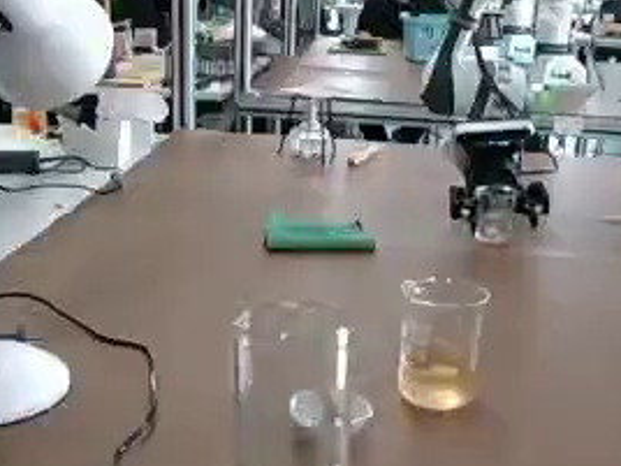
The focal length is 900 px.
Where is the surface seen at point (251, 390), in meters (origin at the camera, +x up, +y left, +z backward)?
(-0.024, 0.009, -0.138)

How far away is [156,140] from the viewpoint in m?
1.96

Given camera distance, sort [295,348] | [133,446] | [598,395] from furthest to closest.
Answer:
[598,395] → [133,446] → [295,348]

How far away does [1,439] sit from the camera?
693 millimetres

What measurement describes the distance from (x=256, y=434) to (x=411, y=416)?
0.64 m

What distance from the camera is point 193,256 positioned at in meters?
1.15

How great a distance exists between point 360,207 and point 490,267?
329mm

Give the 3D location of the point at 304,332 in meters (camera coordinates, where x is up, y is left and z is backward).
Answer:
(-0.015, 0.001, -0.137)

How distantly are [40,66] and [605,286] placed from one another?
2.337ft

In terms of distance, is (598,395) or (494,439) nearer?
(494,439)

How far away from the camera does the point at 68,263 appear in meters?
1.11

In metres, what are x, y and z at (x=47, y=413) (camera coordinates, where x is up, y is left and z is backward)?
(-0.149, 0.215, -0.737)

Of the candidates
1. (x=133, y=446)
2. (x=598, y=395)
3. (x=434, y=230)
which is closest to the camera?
(x=133, y=446)

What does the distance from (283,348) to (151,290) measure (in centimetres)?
91.2

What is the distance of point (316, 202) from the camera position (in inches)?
56.65

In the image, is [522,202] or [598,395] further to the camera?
[522,202]

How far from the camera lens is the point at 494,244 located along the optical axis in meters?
1.26

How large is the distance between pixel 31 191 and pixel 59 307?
571 millimetres

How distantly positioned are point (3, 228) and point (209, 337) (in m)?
0.50

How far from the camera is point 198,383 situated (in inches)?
31.48

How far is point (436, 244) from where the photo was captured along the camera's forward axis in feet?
4.10

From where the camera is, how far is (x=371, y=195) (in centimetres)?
150.7

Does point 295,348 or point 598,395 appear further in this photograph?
point 598,395
